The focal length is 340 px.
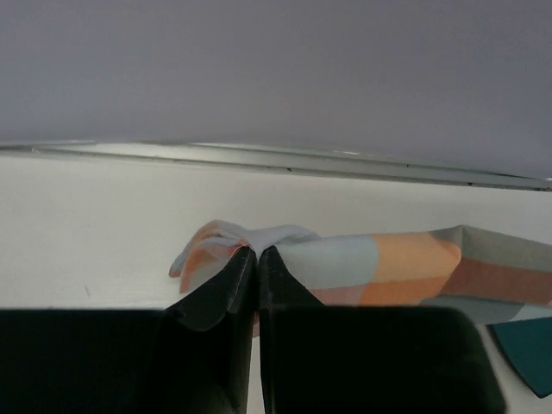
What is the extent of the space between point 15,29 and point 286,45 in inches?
10.55

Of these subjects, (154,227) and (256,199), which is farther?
(256,199)

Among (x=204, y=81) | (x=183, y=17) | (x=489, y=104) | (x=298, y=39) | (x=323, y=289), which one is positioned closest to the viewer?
(x=323, y=289)

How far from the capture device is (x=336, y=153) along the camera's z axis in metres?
0.61

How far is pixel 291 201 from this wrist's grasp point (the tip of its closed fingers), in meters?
0.43

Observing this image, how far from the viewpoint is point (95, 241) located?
0.48m

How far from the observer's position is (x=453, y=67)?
405 mm

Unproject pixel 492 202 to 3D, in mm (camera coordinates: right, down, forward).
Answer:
(449, -21, 683)

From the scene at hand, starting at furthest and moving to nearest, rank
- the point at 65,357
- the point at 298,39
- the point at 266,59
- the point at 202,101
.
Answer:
the point at 202,101 > the point at 266,59 > the point at 298,39 > the point at 65,357

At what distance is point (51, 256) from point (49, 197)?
0.290 feet

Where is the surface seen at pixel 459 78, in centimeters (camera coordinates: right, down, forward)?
(23.7, -17.0, 42.3)

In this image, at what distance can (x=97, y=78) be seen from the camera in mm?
395

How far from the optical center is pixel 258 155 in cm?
58.2

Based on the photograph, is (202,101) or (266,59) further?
(202,101)

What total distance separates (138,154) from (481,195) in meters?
0.66

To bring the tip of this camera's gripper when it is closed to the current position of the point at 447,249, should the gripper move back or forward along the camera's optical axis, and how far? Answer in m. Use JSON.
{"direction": "forward", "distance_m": 0.041}

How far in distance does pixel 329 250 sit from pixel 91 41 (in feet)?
1.11

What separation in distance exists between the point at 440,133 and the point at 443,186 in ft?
0.48

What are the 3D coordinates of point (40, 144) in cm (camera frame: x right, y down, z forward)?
(-35.2, -10.3, 50.4)

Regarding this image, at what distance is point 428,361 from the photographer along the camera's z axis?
31 millimetres

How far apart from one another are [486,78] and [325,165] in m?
0.27

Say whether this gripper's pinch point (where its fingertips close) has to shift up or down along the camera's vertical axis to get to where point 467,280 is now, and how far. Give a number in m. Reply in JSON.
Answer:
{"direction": "down", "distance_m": 0.024}

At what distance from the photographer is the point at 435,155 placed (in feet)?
2.09

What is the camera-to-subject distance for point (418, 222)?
622mm

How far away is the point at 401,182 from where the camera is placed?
64.2 centimetres

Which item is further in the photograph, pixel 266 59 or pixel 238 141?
pixel 238 141

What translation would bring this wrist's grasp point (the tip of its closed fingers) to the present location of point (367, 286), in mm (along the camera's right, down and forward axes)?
(57, 23, 32)
